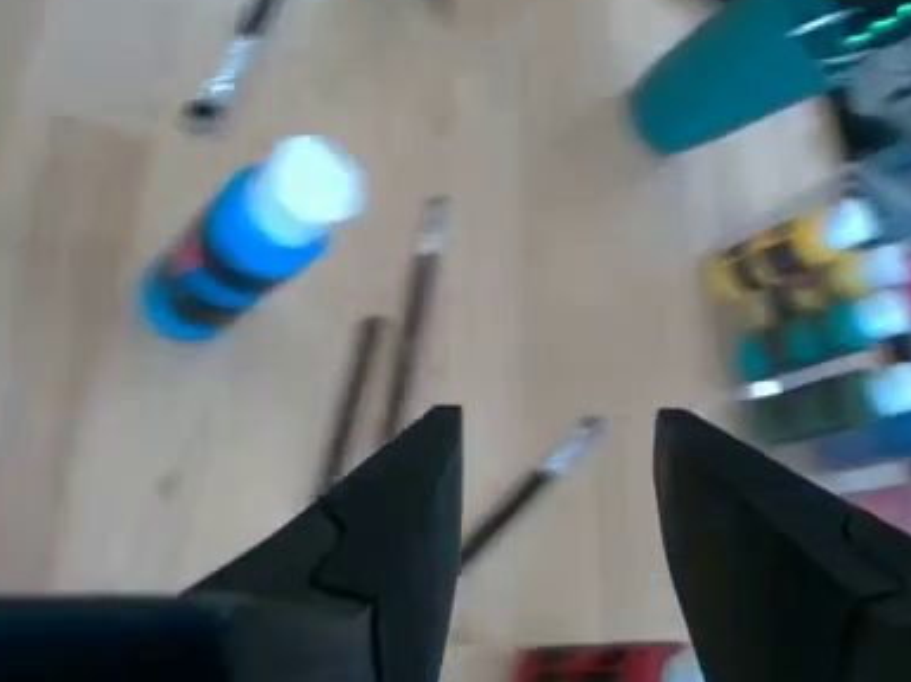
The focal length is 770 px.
| estimated width of the blue bottle at (254,240) | 31 millimeters. |
